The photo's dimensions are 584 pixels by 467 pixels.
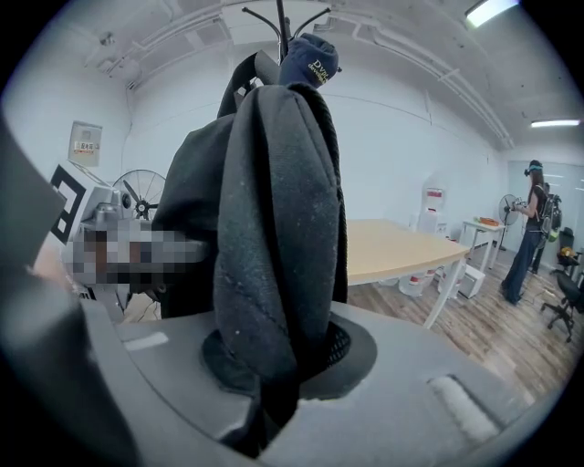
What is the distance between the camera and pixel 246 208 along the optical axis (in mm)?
63

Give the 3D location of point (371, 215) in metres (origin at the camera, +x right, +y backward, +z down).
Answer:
(0.885, -1.414, -0.142)

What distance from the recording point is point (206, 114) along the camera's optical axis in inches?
41.71

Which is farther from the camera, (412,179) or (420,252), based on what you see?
(412,179)

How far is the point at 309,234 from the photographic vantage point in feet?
0.218

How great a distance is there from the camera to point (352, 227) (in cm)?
110.6

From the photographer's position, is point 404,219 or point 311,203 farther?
point 404,219

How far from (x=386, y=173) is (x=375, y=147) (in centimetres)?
31.5

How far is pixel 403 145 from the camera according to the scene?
121.4 centimetres

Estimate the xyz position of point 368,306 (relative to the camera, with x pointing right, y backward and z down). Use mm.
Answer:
(714, -1104, 745)

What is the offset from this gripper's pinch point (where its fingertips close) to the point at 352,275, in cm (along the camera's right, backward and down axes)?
(22.8, -36.4, 11.9)

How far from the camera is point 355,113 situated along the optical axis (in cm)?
113.3

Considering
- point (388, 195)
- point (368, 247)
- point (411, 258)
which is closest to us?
point (411, 258)

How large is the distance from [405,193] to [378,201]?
0.421 meters

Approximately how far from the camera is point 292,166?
63 mm

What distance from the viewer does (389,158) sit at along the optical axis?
1256 millimetres

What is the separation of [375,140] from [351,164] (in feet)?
1.402

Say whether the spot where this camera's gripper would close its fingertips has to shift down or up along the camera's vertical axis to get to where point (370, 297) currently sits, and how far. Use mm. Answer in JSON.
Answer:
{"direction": "down", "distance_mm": 658}

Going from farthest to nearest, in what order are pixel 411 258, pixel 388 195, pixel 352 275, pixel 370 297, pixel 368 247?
pixel 388 195
pixel 370 297
pixel 368 247
pixel 411 258
pixel 352 275

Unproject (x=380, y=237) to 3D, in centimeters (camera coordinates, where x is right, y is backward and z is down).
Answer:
(59.7, -83.8, 6.3)

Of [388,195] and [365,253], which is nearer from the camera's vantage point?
[365,253]

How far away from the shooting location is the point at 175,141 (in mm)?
1102

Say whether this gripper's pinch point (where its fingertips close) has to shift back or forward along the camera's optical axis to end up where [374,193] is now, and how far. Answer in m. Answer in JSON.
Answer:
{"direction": "forward", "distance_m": 1.247}

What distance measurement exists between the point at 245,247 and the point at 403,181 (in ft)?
6.295

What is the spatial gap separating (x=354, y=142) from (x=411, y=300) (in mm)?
1729

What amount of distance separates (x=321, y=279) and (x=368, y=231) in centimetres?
107.8

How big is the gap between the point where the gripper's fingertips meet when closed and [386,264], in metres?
0.596
